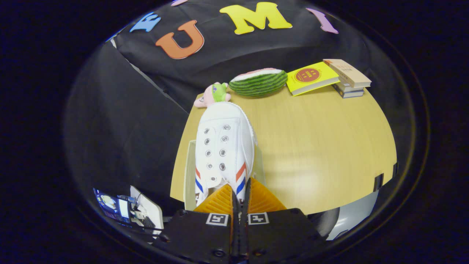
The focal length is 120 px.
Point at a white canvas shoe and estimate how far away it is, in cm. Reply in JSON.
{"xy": [225, 140], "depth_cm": 13.7}
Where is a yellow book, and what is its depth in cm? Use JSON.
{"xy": [315, 76], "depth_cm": 40.9}
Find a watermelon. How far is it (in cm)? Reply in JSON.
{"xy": [258, 83], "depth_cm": 48.7}
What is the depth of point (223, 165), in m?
0.12
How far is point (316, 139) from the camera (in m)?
0.36
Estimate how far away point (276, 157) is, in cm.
39.2
